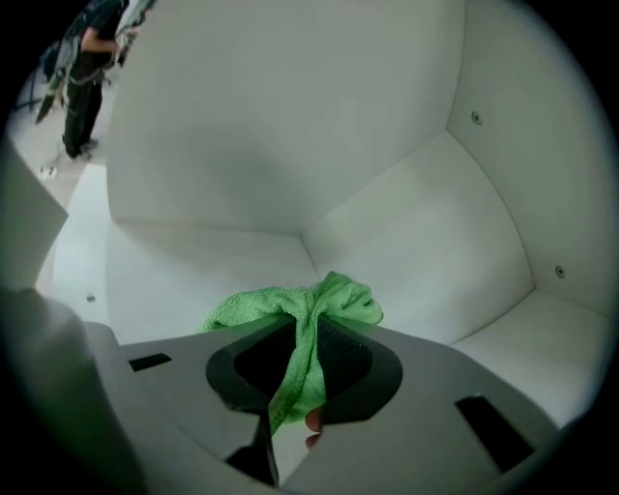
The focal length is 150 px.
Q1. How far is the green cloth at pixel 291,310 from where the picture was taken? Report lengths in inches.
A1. About 3.9 in.

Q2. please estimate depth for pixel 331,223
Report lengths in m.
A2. About 0.235 m.

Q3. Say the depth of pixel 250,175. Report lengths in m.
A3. About 0.133 m.

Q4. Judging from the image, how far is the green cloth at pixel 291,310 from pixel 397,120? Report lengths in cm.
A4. About 21.1 cm.

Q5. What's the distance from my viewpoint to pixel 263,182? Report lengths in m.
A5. About 0.147 m.

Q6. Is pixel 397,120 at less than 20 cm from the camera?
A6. Yes.

